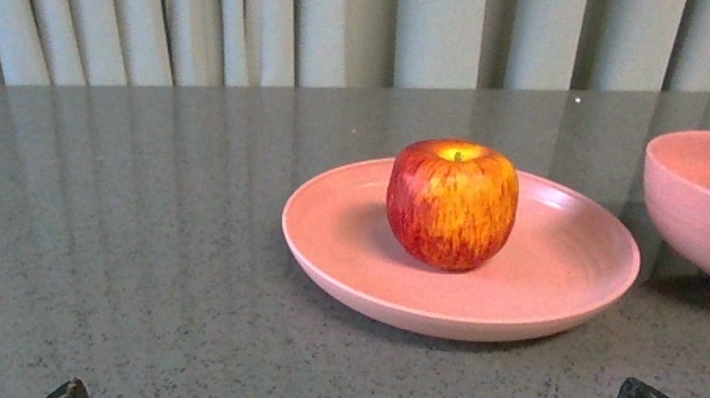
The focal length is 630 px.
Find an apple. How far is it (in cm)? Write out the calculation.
Pixel: (452, 196)
Endpoints: (388, 192), (514, 217)
Size in pixels = √((514 - 388)² + (217 - 192)²) = 128 px
True size ≈ 6.8 cm
Depth = focal length × true size / size in pixels = 630 × 6.8 / 128 = 33.5 cm
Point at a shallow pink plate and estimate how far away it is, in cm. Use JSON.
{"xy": [566, 262], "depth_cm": 35.4}
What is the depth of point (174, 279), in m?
0.353
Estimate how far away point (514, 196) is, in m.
0.333
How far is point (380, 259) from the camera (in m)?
0.363
